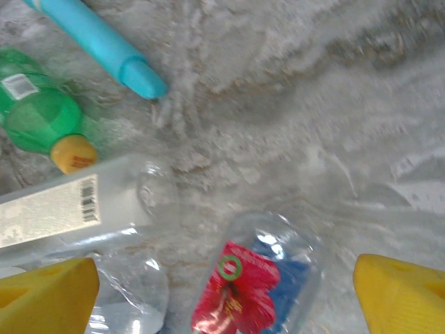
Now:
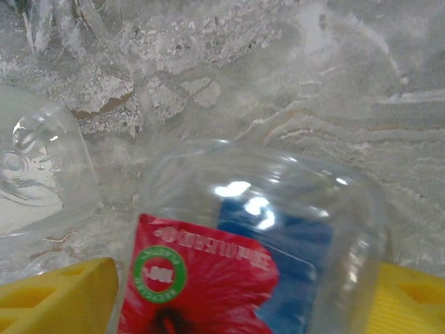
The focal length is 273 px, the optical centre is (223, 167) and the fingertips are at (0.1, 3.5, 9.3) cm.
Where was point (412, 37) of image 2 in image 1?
[362, 173]
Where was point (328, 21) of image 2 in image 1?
[322, 155]
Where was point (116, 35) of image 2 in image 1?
[206, 132]
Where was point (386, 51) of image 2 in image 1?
[348, 177]
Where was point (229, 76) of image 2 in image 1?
[266, 170]
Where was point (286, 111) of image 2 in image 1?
[293, 196]
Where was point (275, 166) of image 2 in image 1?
[287, 233]
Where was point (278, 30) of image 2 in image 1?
[296, 153]
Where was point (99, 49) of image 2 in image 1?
[195, 137]
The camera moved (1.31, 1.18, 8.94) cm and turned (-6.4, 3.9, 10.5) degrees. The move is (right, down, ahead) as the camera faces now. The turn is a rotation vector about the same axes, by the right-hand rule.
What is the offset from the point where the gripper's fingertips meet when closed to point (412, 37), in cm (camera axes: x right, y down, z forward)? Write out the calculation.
Match in image 1: (362, 173)
Lens distortion: small
Corrected for the turn = (362, 173) rotated by (6.4, -3.9, -10.5) degrees = (337, 120)
Parallax in y = 120 - 37 = 83 px
Pixels from centre = 120 - 167 = -47 px
Depth = (focal length * move down - pixels from centre * move ahead) / parallax = (273 * 1.18 - (-47) * 8.94) / 83 = (322.14 - (-420.18)) / 83 = 742.32 / 83 = 8.9 cm
Right of the camera = (x - centre x) * depth / focal length = (412 - 223) * 8.9 / 273 = 6.2 cm
Down from the camera = (y - centre y) * depth / focal length = (37 - 167) * 8.9 / 273 = -4.2 cm
Offset = (right, down, depth) - fingertips = (6.2, -4.2, 8.9) - (0.1, 3.5, 9.3) = (6.1, -7.7, -0.4) cm
Between the fingers? no
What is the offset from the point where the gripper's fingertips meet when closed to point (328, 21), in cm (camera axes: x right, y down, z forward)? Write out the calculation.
Match in image 1: (322, 155)
Lens distortion: small
Corrected for the turn = (322, 155) rotated by (6.4, -3.9, -10.5) degrees = (296, 109)
Parallax in y = 109 - 21 = 88 px
Pixels from centre = 109 - 167 = -58 px
Depth = (focal length * move down - pixels from centre * move ahead) / parallax = (273 * 1.18 - (-58) * 8.94) / 88 = (322.14 - (-518.52)) / 88 = 840.66 / 88 = 9.6 cm
Right of the camera = (x - centre x) * depth / focal length = (328 - 223) * 9.6 / 273 = 3.7 cm
Down from the camera = (y - centre y) * depth / focal length = (21 - 167) * 9.6 / 273 = -5.1 cm
Offset = (right, down, depth) - fingertips = (3.7, -5.1, 9.6) - (0.1, 3.5, 9.3) = (3.6, -8.6, 0.3) cm
Between the fingers? no
